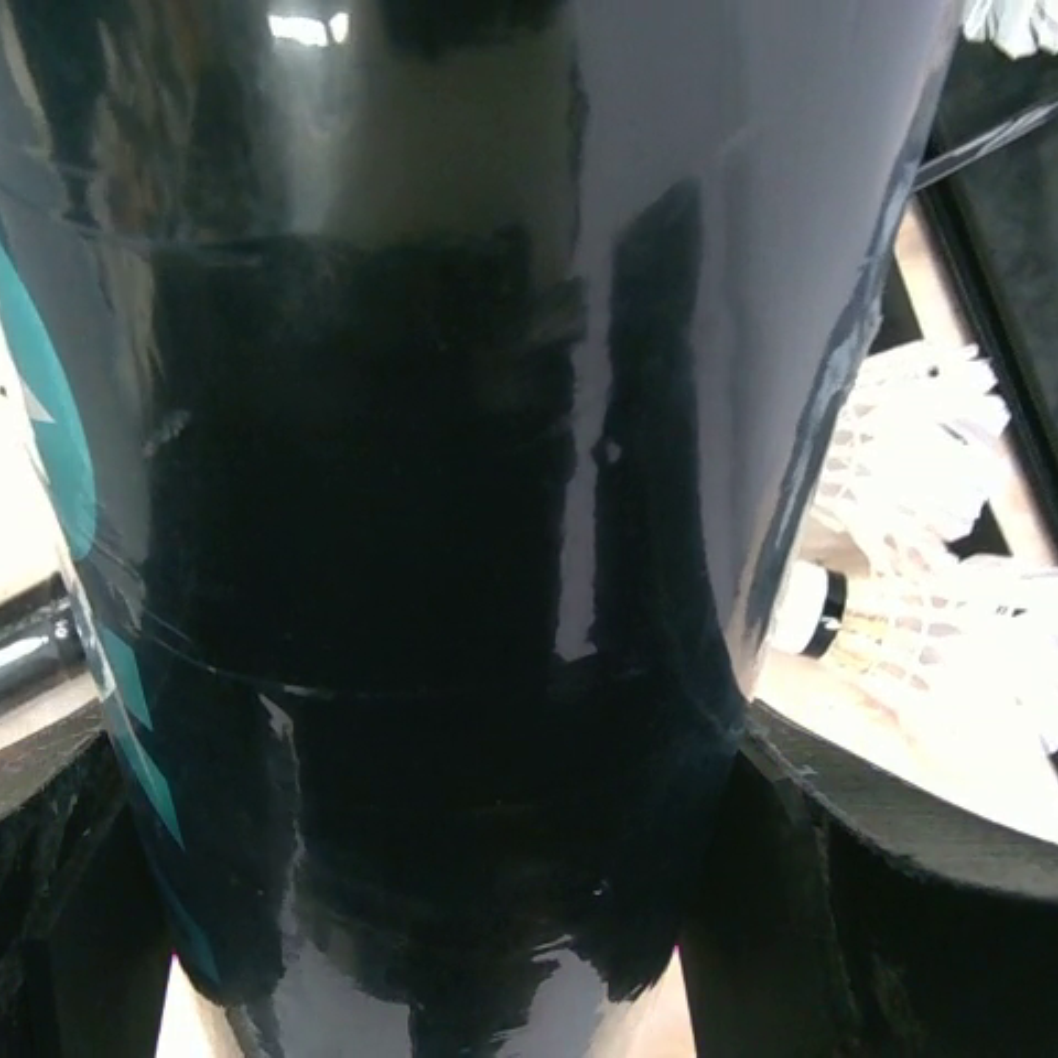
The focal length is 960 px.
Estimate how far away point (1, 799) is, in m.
0.09
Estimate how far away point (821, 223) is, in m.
0.06
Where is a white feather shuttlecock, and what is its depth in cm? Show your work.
Location: (915, 468)
Edges: (883, 570), (951, 346)
Apparent span = √((951 − 883)² + (570 − 346)²) = 234 px
Real span ≈ 6.2 cm
Depth = focal length × real span / apparent span = 960 × 6.2 / 234 = 25.4 cm
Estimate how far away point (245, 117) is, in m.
0.05
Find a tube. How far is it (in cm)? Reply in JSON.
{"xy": [435, 254], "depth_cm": 5.3}
